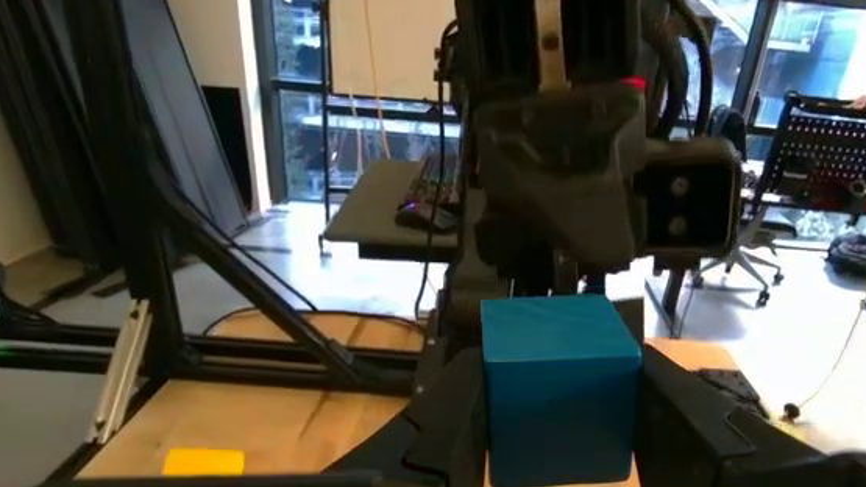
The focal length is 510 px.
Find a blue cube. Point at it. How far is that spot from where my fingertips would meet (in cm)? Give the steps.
Where the fingertips would meet: at (553, 368), depth ≈ 10.9 cm
Blue cube: at (559, 389), depth ≈ 9.5 cm
Forward = object depth − fingertip depth = 9.5 − 10.9 = -1.4 cm
Right of the fingertips ≈ 0.0 cm
Down from the fingertips ≈ 0.2 cm
Distance = √(forward² + right² + down²) = √((-1.4)² + 0.0² + 0.2²) = 1.4 cm
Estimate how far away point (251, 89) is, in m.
3.10
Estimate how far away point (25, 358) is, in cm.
59.5
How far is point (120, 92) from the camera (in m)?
0.47
